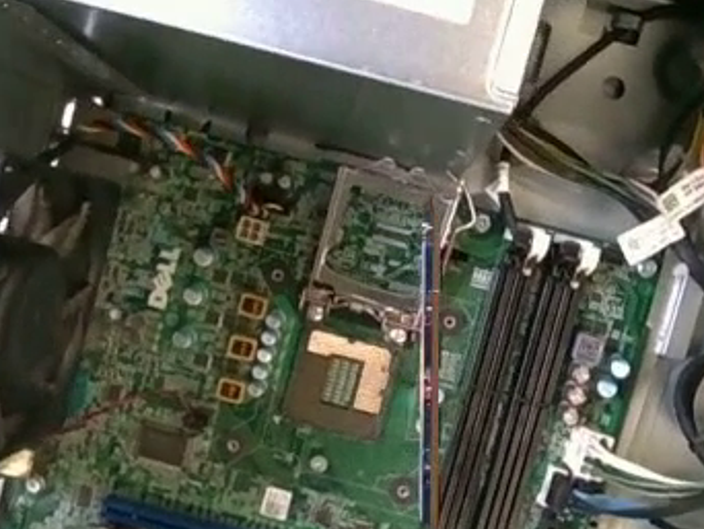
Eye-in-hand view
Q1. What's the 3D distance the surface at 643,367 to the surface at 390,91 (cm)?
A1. About 19.9 cm

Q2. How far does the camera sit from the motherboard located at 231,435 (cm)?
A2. About 34.6 cm

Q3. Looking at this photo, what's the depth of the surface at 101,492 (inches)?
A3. About 13.7 in

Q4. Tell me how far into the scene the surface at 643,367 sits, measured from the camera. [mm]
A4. About 347 mm

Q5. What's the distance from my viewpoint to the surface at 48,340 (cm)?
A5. About 26.5 cm

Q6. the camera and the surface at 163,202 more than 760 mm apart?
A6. Nope

